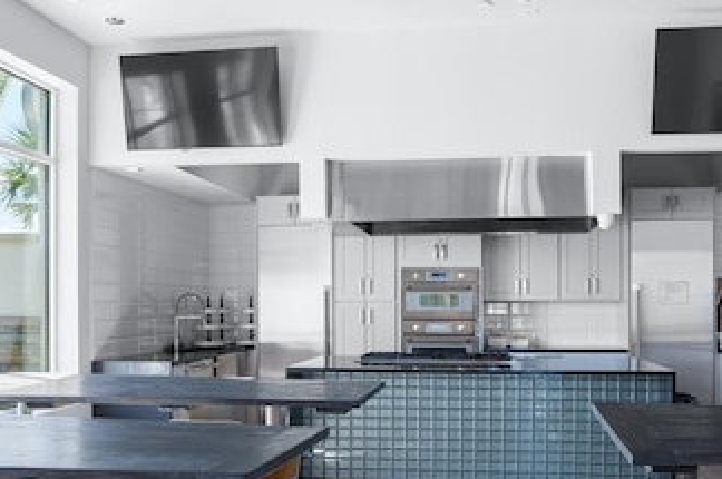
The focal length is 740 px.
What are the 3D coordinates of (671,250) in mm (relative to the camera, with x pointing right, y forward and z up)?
(2656, 6266, -101)

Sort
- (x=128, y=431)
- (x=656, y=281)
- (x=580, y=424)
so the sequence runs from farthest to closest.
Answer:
1. (x=656, y=281)
2. (x=580, y=424)
3. (x=128, y=431)

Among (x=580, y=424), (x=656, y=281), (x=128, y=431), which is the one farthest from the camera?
(x=656, y=281)

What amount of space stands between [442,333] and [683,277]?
211 cm

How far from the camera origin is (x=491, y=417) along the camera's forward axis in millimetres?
4652

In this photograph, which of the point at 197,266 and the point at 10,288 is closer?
the point at 10,288

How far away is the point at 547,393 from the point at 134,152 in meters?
3.18

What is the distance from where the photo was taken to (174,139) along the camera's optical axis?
16.7 ft

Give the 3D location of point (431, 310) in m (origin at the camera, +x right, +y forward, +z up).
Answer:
(0.64, 6.64, -0.65)

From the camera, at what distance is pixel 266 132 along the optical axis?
16.2 feet

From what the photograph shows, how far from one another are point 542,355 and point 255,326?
278cm

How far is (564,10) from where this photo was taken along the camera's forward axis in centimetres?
446

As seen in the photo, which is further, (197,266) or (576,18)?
(197,266)

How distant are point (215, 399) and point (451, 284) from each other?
3.80 metres

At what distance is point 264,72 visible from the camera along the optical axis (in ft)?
16.1

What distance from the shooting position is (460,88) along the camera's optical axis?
4771 mm

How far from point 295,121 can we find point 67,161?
5.16ft

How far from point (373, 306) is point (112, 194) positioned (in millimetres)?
2435

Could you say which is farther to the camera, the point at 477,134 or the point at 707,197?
the point at 707,197

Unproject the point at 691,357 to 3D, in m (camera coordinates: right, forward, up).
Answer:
(2.78, 6.08, -0.99)

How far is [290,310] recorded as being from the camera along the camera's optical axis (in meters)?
6.84

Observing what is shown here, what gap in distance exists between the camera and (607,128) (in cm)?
462

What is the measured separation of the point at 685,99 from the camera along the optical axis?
4.46 meters
